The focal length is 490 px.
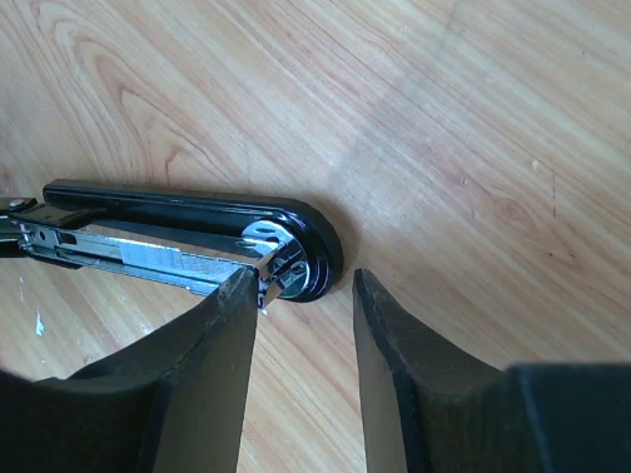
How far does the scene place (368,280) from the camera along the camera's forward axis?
0.13 m

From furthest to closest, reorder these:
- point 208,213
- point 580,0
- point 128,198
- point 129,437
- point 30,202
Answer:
point 30,202, point 128,198, point 208,213, point 580,0, point 129,437

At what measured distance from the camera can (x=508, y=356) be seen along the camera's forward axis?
0.468 ft

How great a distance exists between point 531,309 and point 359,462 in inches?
3.37

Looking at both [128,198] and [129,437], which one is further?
[128,198]

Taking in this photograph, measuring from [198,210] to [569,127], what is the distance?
0.409ft

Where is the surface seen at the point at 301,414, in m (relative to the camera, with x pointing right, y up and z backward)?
(-0.005, -0.068, -0.188)

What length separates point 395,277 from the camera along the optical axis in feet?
0.52

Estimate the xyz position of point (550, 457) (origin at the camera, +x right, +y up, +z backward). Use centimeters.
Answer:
(1.5, -1.4, -3.0)

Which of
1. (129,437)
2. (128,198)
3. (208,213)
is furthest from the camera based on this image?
(128,198)

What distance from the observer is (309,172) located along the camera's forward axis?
0.17 m

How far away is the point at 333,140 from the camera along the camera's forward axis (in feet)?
0.53

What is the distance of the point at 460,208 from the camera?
143 mm

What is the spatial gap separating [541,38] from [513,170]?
0.04m

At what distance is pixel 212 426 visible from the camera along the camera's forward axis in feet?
0.29

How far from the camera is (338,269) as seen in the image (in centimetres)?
16.2

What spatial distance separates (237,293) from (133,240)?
3.16 inches

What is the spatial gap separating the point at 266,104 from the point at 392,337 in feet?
0.36

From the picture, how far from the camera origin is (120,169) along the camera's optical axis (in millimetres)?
219

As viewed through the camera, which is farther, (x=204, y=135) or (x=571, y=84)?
(x=204, y=135)

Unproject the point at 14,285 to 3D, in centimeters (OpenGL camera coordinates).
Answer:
(-17.4, -2.8, -28.5)

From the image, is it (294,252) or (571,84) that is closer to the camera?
(571,84)

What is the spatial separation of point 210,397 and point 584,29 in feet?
0.40
